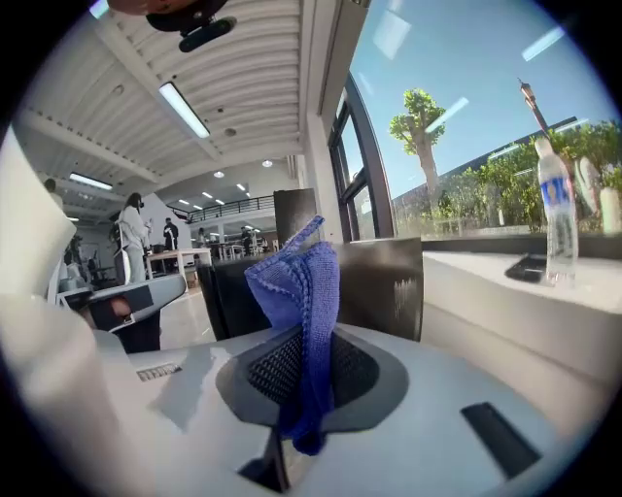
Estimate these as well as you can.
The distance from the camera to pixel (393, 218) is 40.4 inches.
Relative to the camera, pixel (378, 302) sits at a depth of 8.2 inches.
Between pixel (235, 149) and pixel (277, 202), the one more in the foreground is pixel (277, 202).
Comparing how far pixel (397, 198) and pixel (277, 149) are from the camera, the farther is pixel (277, 149).
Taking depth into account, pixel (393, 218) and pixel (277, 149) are 126.6 inches apart.
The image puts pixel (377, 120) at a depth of 37.7 inches.
